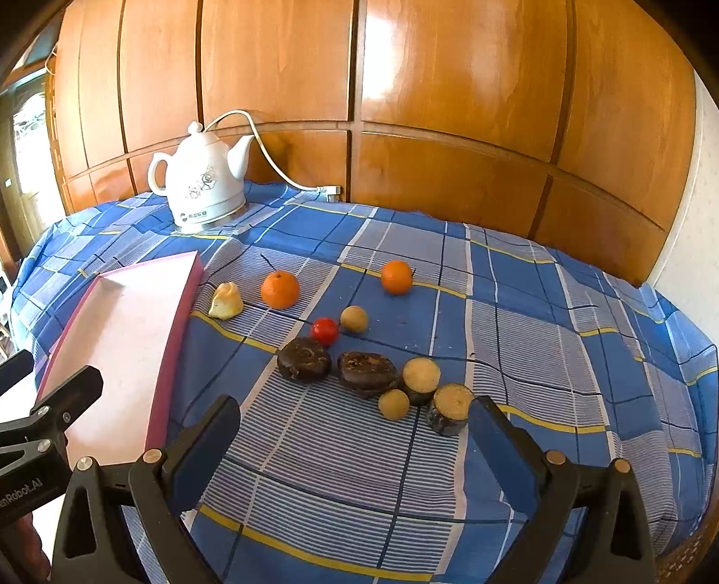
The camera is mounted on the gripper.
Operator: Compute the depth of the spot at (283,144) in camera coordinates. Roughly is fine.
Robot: 51 cm
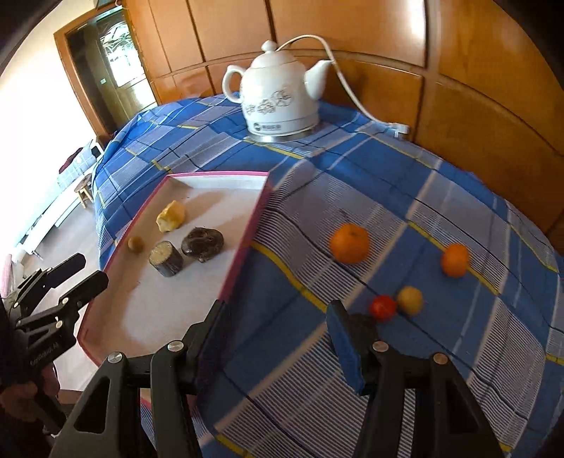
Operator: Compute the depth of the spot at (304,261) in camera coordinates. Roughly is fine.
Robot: 23 cm
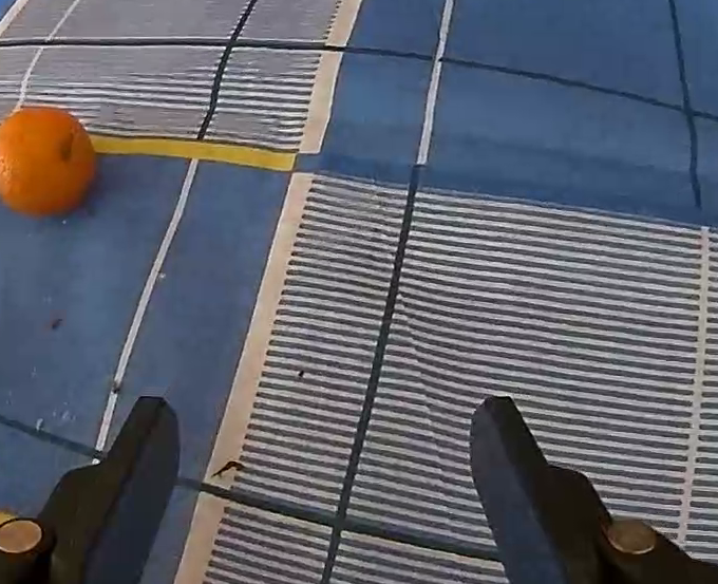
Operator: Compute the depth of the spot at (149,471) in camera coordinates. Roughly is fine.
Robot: 10 cm
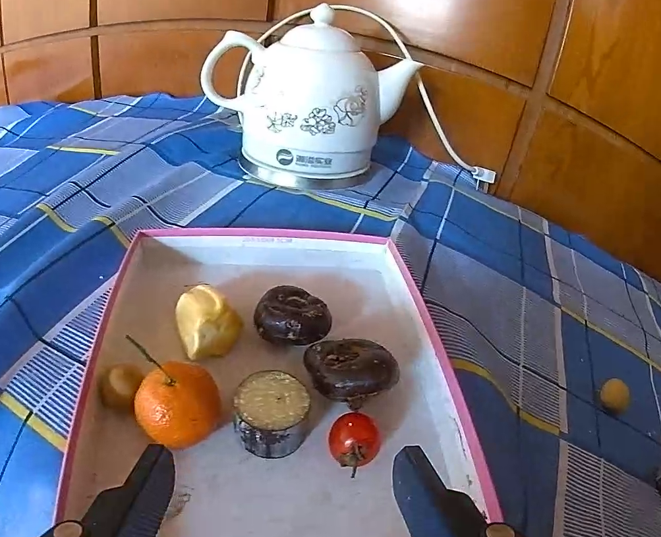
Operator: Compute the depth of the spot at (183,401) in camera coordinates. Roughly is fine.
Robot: 16 cm
